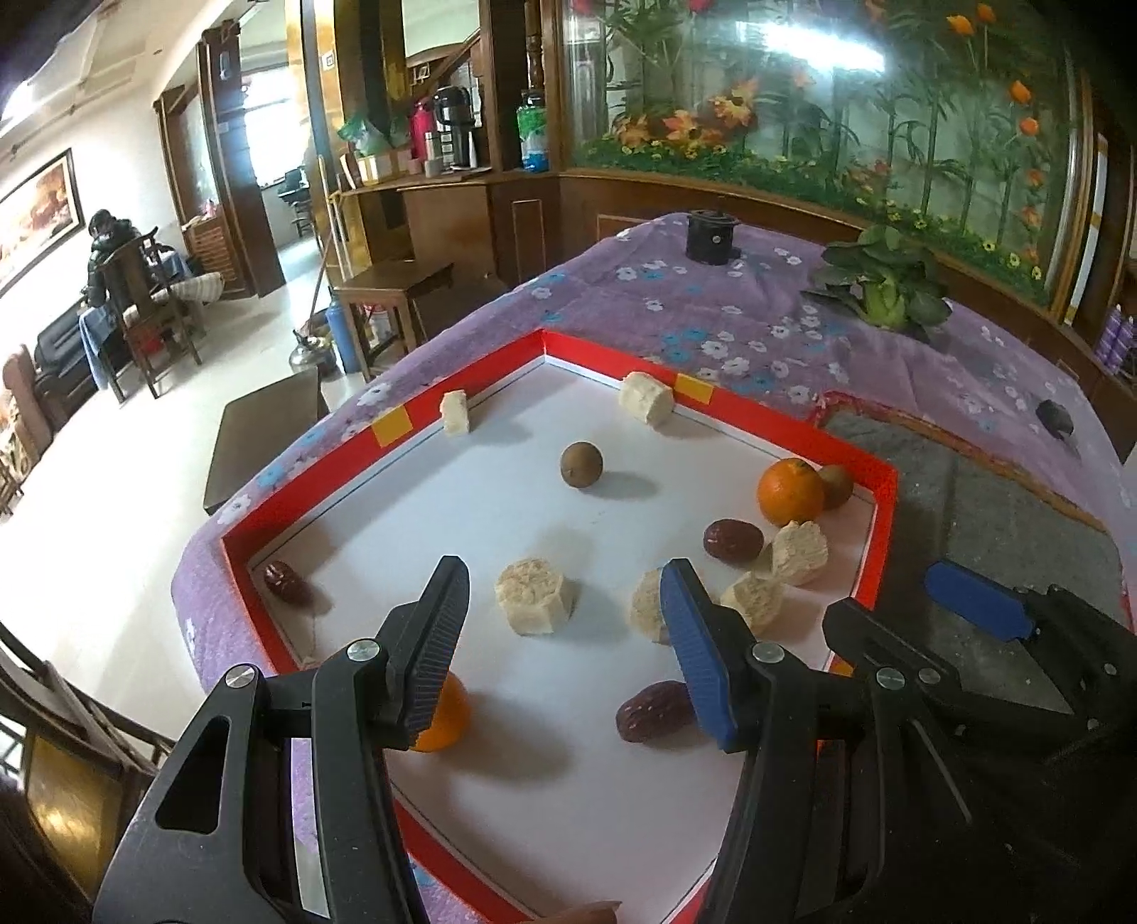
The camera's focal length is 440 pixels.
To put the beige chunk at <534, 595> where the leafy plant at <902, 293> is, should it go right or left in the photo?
Right
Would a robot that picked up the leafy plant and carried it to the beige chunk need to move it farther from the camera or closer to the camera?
Closer
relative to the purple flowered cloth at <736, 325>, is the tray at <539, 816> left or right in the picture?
Left
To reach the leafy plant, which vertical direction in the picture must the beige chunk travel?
Up
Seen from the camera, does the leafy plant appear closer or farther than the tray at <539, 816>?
Farther
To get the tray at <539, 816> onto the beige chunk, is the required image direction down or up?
Up
